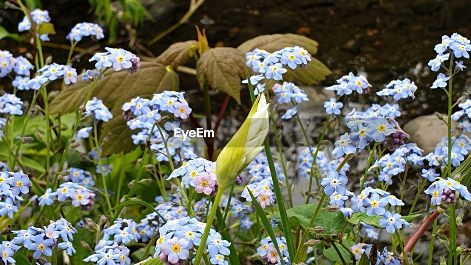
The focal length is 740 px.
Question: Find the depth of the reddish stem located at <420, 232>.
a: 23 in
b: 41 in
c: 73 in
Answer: a: 23 in

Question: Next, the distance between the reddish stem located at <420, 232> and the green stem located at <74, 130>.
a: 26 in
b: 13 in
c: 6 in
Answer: b: 13 in

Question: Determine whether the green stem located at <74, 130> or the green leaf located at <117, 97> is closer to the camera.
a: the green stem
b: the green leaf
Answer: a: the green stem

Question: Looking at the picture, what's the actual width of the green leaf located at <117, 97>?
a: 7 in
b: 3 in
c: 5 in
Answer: b: 3 in

